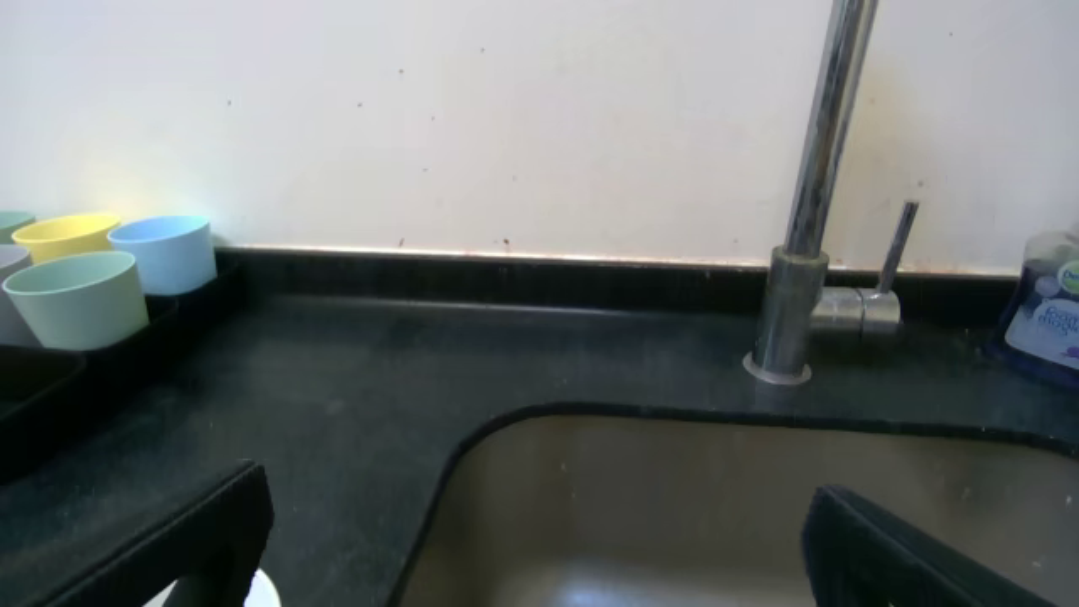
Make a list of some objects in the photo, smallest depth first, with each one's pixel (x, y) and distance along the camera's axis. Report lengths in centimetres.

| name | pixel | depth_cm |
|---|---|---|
| black tray | [49, 398] | 33.8 |
| metal faucet | [796, 304] | 37.1 |
| light green cup | [90, 300] | 37.5 |
| kitchen sink | [569, 510] | 38.0 |
| purple soap bottle | [1037, 334] | 39.3 |
| yellow cup | [49, 240] | 45.2 |
| light blue cup | [174, 255] | 45.8 |

